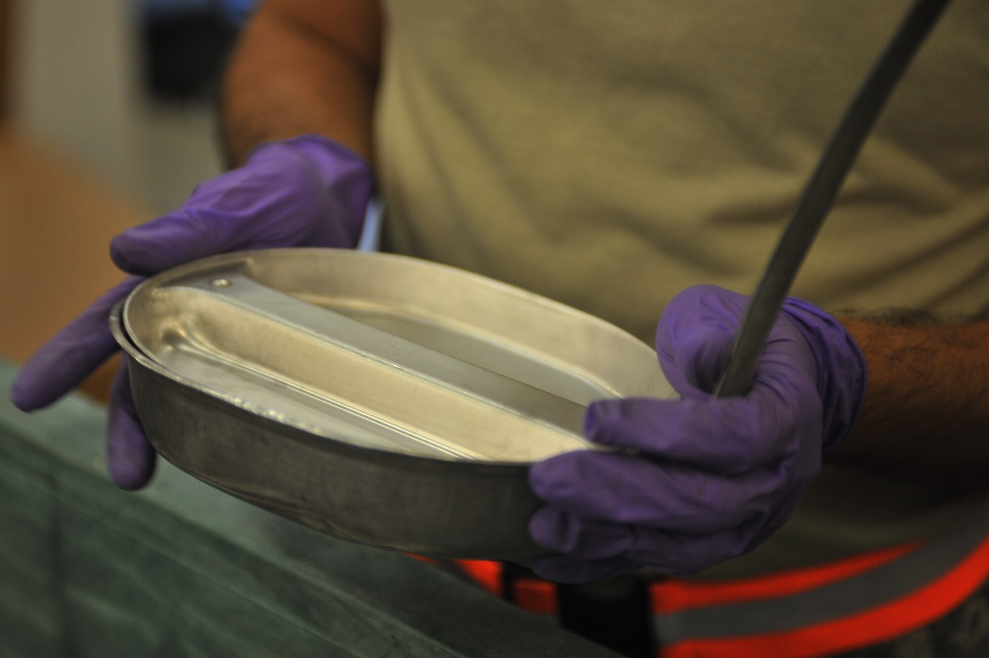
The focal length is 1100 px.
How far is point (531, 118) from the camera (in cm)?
51.9
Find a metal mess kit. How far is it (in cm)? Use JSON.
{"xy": [372, 391], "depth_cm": 37.2}
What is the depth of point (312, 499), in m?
0.31
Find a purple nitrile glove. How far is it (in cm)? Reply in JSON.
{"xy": [201, 229], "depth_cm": 44.4}
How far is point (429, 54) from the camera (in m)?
0.54
